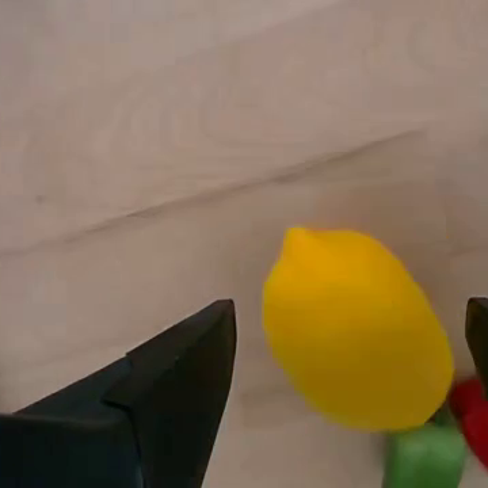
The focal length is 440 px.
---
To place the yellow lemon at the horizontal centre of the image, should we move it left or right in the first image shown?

left

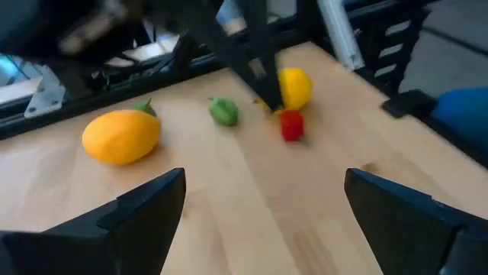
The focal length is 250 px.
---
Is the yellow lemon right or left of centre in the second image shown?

left

